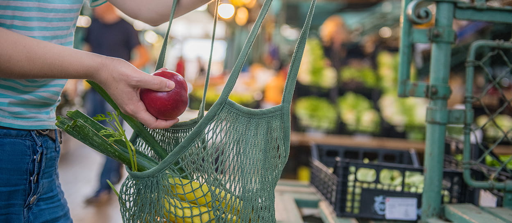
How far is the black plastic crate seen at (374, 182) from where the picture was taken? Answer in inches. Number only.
82.2
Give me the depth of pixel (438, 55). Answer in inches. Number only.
78.4
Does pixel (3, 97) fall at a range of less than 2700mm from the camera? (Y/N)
Y
